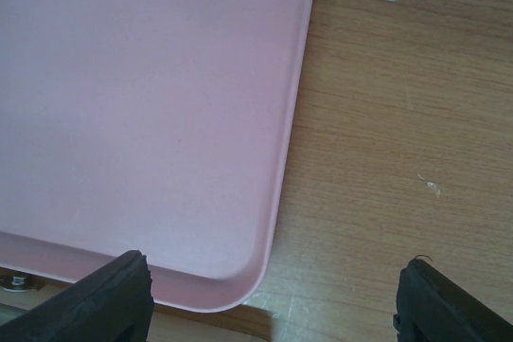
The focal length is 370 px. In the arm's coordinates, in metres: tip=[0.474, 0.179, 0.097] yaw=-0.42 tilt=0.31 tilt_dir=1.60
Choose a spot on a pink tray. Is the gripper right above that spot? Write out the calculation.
Pink tray: at (136, 45)
Going straight down, the gripper lands at: (302, 187)
Offset right in the picture: about -0.079 m
Offset up in the picture: about 0.066 m
Picture right, in the arm's axes = (cos(yaw), sin(yaw)) = (cos(-0.42), sin(-0.42)) = (0.913, -0.408)
Picture up, in the arm's axes = (-sin(yaw), cos(yaw)) = (0.408, 0.913)
Move = offset right * picture right + offset up * picture up = -0.079 * (0.913, -0.408) + 0.066 * (0.408, 0.913) = (-0.045, 0.092) m
Goal = tip + move = (0.474, 0.179) + (-0.045, 0.092) = (0.429, 0.271) m
Distance to move = sqrt((-0.045)^2 + 0.092^2) = 0.102 m
Lined up (within 0.02 m)? 0.102 >= 0.02, so no
